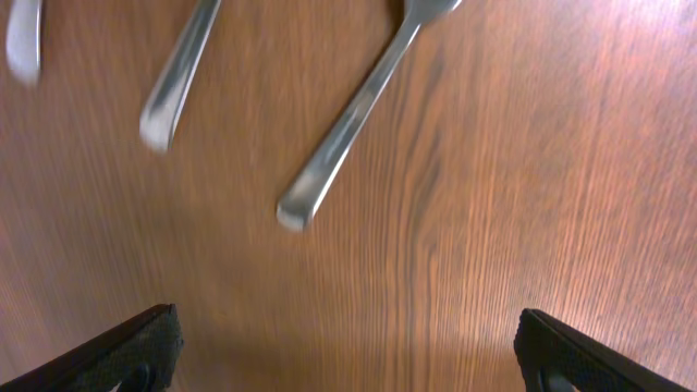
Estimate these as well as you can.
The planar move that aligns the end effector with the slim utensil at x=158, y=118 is 4.0 inches to the left and 1.2 inches up.
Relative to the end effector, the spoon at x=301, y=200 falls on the left.
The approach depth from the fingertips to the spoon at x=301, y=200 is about 4.1 inches.
